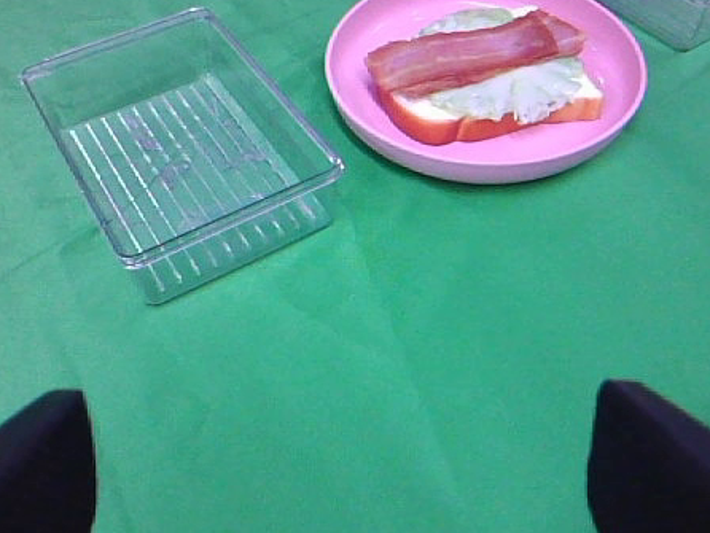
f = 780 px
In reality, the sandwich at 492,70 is 0.14 m wide.
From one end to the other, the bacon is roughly 0.15 m.
